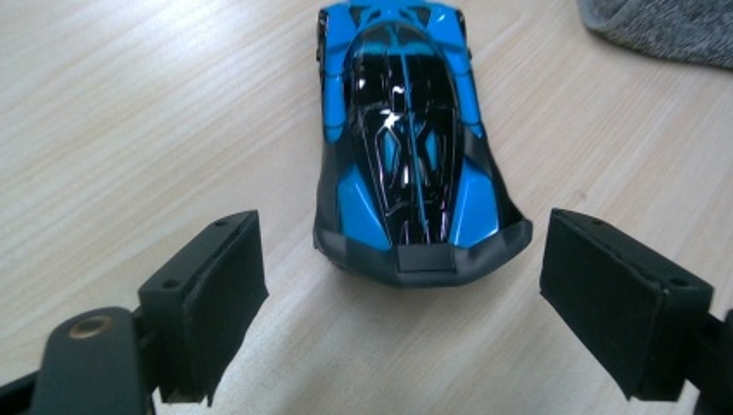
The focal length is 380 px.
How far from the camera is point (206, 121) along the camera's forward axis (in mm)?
170

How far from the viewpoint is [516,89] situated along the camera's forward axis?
0.609ft

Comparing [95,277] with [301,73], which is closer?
[95,277]

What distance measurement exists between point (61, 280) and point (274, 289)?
79 millimetres

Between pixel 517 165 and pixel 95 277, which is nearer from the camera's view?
pixel 95 277

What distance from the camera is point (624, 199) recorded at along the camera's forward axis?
163 mm

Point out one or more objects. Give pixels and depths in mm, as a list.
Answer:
- blue toy car (407, 137): 134 mm

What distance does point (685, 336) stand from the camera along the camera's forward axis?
0.058m

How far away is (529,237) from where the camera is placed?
0.121m

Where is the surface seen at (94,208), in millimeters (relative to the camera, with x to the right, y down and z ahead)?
(-111, 0, 151)

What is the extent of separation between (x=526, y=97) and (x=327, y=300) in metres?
0.136

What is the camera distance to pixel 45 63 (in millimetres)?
181

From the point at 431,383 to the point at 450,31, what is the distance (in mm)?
146

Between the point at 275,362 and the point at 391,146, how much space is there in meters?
0.086

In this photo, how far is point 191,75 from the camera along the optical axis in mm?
181

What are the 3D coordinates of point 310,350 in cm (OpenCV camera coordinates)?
(-2.0, 5.0, 13.2)

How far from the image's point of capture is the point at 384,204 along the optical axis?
0.125 meters

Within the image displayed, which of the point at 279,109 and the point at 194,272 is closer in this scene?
the point at 194,272
